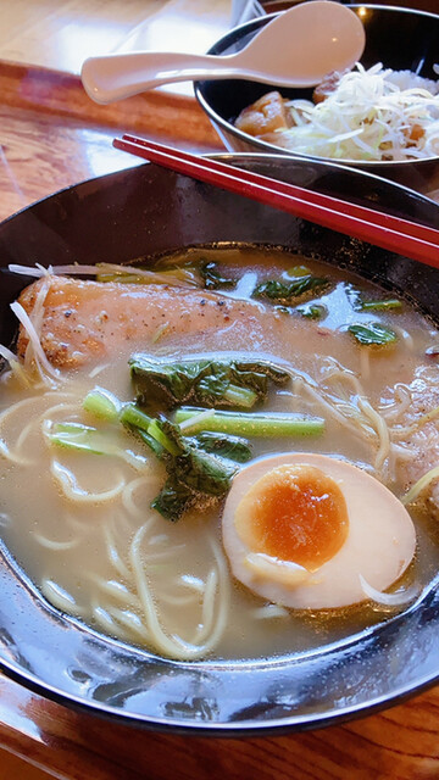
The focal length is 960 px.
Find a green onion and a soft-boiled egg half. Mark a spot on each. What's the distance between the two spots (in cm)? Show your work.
Green onion: at (254, 423), depth ≈ 32.5 cm
Soft-boiled egg half: at (315, 530), depth ≈ 28.6 cm
Offset in the image plane ≈ 3.5 cm
Depth offset = 32.5 - 28.6 = 3.9 cm
Distance = √(offset in the image plane² + depth offset²) = √(3.5² + 3.9²) = 5.2 cm
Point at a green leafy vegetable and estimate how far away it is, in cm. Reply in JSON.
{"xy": [203, 382], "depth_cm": 33.5}
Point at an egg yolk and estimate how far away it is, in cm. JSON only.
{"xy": [294, 516], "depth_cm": 28.9}
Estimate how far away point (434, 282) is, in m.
0.355
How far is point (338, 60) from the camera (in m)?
0.480
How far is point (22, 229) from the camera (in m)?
0.351
